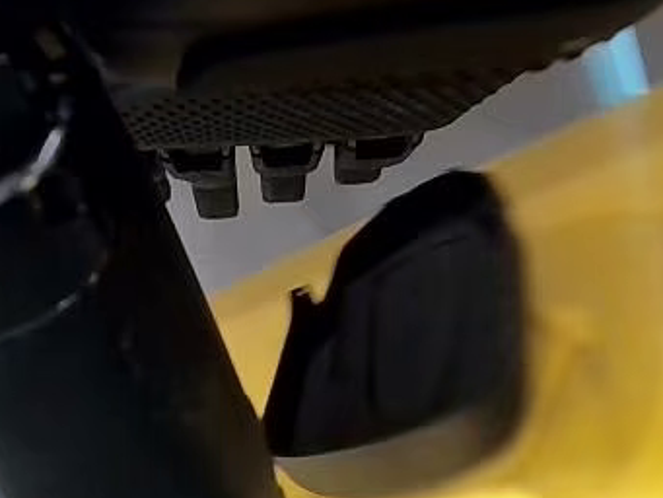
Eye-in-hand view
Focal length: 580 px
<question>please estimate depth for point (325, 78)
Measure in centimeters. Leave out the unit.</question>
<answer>6.7</answer>
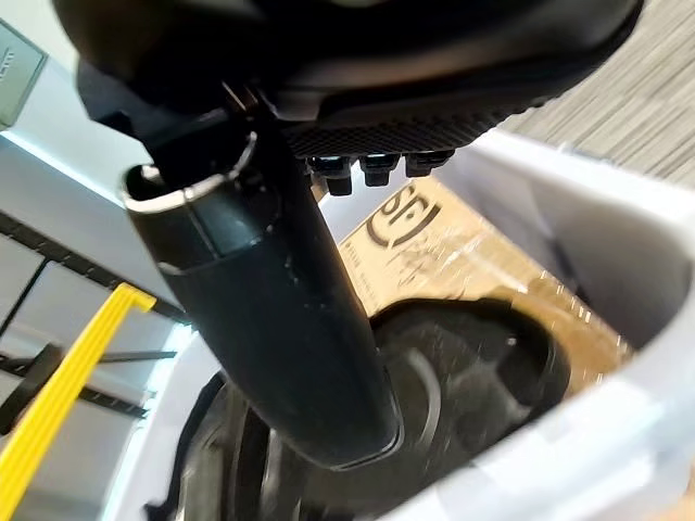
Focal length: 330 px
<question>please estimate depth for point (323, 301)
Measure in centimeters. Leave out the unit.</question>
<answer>6.3</answer>
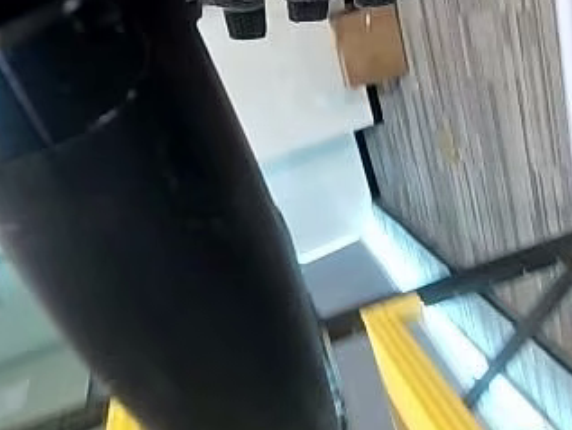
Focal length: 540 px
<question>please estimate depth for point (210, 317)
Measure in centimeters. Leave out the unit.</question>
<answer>6.5</answer>
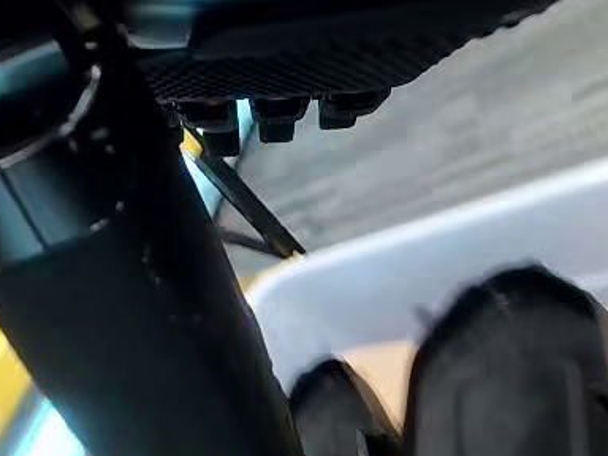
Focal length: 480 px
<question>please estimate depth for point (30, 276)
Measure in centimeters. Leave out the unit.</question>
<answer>5.2</answer>
